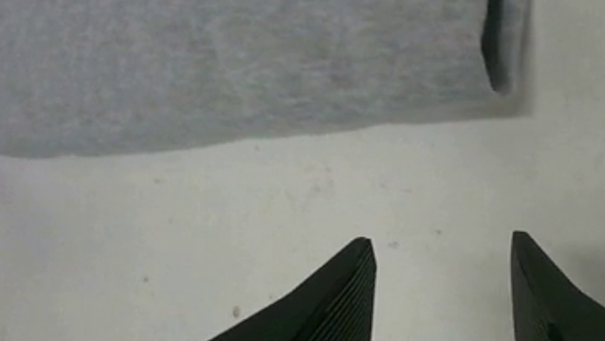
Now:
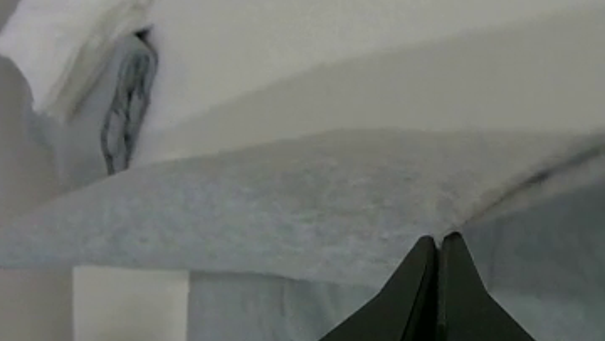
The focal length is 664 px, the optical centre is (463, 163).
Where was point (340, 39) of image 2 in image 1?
out of view
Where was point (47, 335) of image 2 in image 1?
out of view
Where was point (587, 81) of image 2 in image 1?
out of view
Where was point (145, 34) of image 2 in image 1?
out of view
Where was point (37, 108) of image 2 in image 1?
out of view
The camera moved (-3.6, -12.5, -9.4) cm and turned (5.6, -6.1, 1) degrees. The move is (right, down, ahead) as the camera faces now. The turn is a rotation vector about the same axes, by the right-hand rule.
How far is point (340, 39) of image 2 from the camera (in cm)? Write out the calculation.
Same point in image 1: out of view, so can't triangulate
Depth ≈ 42.7 cm
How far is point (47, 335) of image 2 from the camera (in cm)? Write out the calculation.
Same point in image 1: out of view, so can't triangulate
Depth ≈ 76.3 cm
